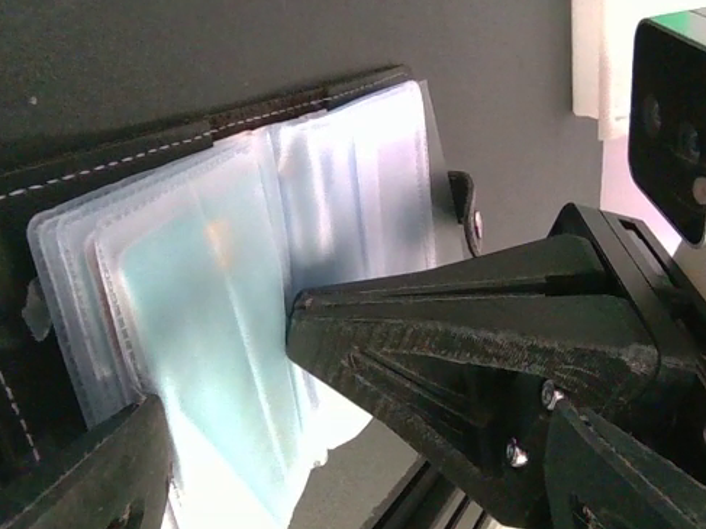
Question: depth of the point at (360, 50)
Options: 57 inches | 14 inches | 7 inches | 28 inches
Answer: 7 inches

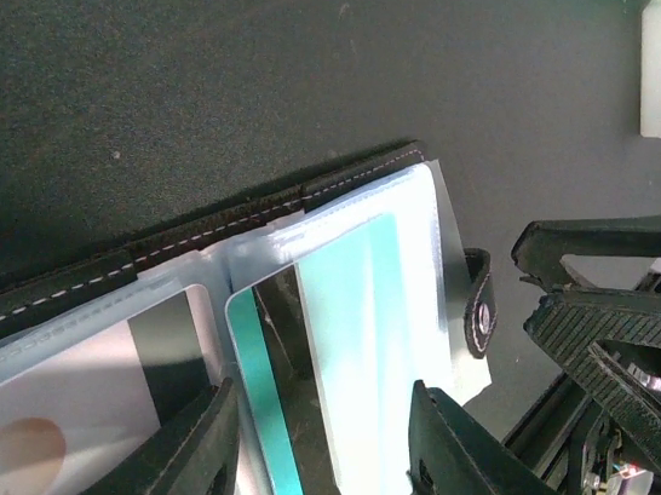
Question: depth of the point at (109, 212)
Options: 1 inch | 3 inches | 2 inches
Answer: 3 inches

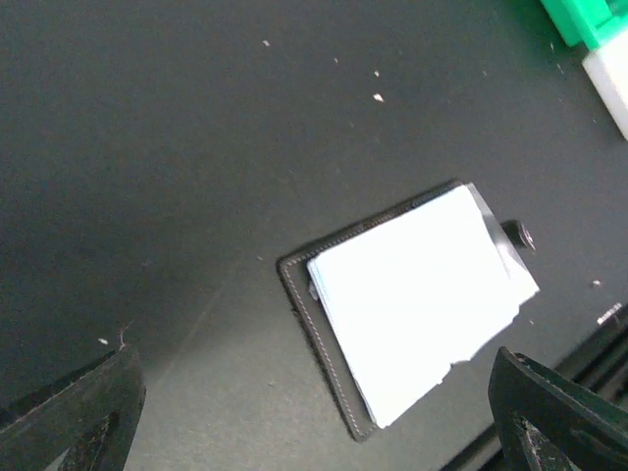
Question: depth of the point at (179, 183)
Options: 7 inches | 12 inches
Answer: 7 inches

